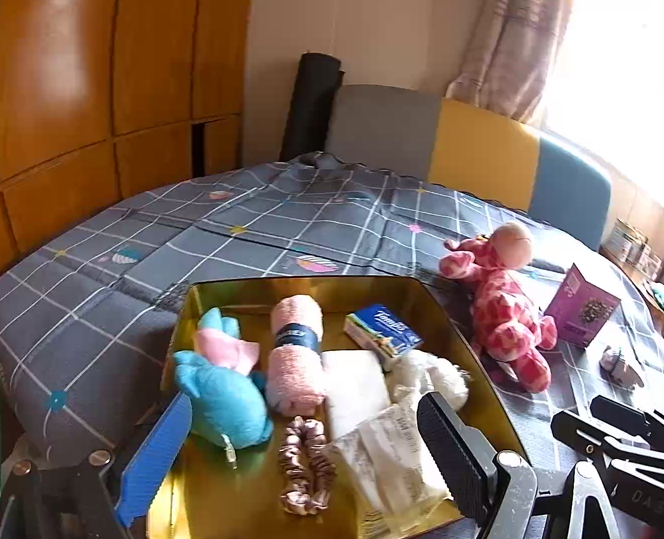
Please tell me the depth of the blue plush located at (220, 403) as seen from the camera. Measure in meters. Tell me briefly.
=> The depth is 0.186 m.
Check which of the gold tray located at (216, 523) and the hair scrunchie located at (307, 464) is farther from the camera. Tell me briefly.
=> I'd go with the hair scrunchie.
Work out whether the spot at pixel (289, 323) or the white packet located at (387, 464) is the more distant one. Tell me briefly.
=> The spot at pixel (289, 323), it's more distant.
How far is the spot at pixel (423, 203) from where the picture was taken? Measure in meters. Tell me briefly.
=> 0.775 m from the camera.
For this photo, is the pink rolled towel located at (296, 359) or the spot at pixel (342, 334) closer to the camera? Tell me briefly.
=> The pink rolled towel located at (296, 359) is closest.
Please estimate how far the gold tray located at (216, 523) lies from the hair scrunchie located at (307, 464). Measure in meters. Tell me briefly.
=> Around 0.087 m.
Distance from the spot at pixel (423, 203) to the pink rolled towel located at (296, 359)? Measure in meters. Tell me briefly.
=> It's about 0.638 m.
